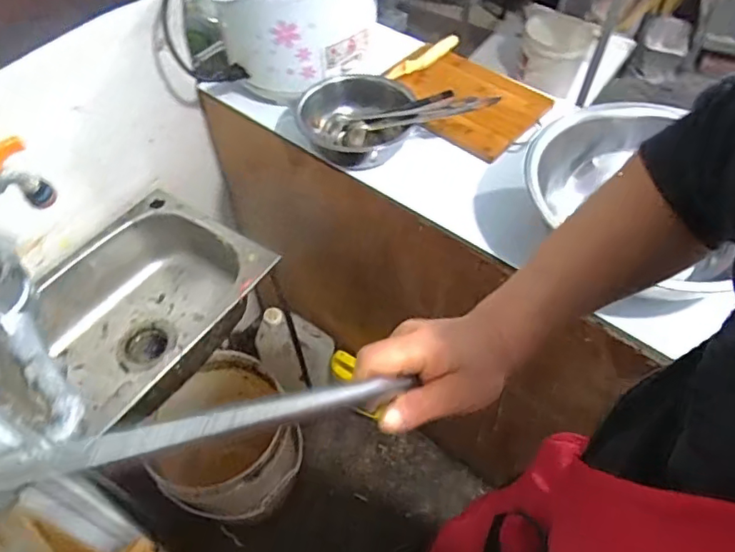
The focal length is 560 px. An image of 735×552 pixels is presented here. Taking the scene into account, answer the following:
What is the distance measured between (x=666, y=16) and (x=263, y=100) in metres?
2.12

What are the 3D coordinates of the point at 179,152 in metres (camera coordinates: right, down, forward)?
(-0.378, -0.248, 1.121)

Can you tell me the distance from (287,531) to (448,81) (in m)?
1.08

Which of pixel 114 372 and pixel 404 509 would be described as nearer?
pixel 114 372

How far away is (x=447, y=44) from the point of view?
3.594 ft

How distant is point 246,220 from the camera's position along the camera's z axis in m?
1.27

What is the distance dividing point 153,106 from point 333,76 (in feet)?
1.13

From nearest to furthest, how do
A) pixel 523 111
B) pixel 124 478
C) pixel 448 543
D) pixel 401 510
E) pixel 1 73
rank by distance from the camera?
pixel 448 543 → pixel 1 73 → pixel 523 111 → pixel 124 478 → pixel 401 510

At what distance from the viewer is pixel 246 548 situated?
1287 millimetres

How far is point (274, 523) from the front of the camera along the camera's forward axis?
1334 millimetres

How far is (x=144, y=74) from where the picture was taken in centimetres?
99.2

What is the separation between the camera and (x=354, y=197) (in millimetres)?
976

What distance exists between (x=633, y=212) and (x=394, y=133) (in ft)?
1.95

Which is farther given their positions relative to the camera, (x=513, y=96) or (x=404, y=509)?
(x=404, y=509)

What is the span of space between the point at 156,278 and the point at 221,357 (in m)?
0.23

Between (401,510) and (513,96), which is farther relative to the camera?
(401,510)

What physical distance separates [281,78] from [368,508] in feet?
3.37

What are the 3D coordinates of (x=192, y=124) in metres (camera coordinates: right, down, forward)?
(-0.351, -0.304, 1.116)

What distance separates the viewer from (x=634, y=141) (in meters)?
0.86

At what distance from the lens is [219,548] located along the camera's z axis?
126.4cm

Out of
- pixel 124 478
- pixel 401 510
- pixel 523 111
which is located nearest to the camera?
pixel 523 111

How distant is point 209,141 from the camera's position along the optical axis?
1.16m

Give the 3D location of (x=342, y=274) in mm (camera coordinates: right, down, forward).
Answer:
(-55, -2, 1224)
